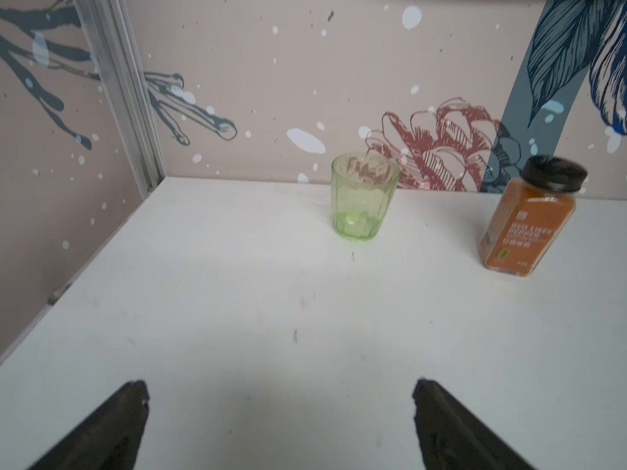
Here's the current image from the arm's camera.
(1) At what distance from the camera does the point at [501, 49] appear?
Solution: 39.1 centimeters.
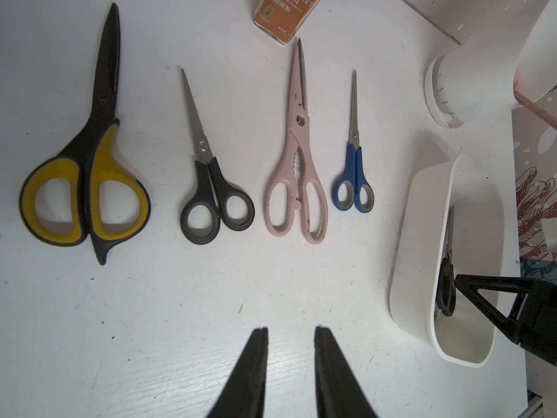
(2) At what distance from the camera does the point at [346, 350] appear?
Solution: 27.1 centimeters.
